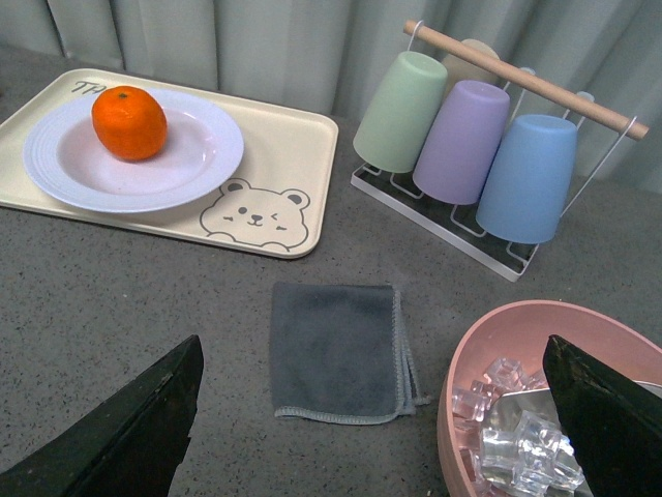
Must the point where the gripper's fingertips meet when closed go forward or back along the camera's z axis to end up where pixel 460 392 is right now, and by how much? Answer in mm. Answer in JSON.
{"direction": "forward", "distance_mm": 202}

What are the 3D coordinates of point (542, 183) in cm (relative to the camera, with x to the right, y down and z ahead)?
(18.9, -6.3, 36.7)

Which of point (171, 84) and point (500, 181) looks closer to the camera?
point (500, 181)

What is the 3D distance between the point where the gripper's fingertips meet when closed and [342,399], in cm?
24.2

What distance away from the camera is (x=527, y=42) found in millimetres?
557

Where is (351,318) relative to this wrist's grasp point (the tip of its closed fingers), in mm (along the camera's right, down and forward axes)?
(10, 36, 274)

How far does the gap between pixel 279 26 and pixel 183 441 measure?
55.4 centimetres

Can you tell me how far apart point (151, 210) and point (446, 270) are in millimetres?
305

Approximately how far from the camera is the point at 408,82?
15.53 inches

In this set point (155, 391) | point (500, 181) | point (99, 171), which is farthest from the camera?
point (99, 171)

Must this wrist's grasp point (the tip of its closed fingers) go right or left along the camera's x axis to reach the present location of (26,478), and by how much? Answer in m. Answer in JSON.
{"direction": "left", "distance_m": 0.051}

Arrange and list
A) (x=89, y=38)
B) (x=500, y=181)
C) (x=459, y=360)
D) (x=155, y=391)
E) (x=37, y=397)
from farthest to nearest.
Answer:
1. (x=89, y=38)
2. (x=500, y=181)
3. (x=37, y=397)
4. (x=459, y=360)
5. (x=155, y=391)

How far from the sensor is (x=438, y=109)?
40.9 cm

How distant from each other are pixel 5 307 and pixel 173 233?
0.485ft

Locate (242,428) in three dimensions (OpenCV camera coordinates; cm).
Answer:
(-6.7, 13.0, 30.7)

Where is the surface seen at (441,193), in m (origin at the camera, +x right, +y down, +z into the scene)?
(0.113, -0.062, 0.424)

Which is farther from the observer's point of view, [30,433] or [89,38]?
[89,38]

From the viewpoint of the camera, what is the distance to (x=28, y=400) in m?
0.296

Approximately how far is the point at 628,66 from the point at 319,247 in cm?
49.5

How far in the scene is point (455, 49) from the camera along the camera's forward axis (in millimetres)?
411

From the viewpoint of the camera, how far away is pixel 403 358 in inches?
13.93

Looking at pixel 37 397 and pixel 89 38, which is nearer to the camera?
pixel 37 397

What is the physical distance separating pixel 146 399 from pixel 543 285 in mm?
465

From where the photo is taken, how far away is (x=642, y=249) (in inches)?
20.80

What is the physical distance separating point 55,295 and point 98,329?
5.5cm

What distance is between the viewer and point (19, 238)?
0.386 metres

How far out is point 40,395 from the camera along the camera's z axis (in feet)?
0.982
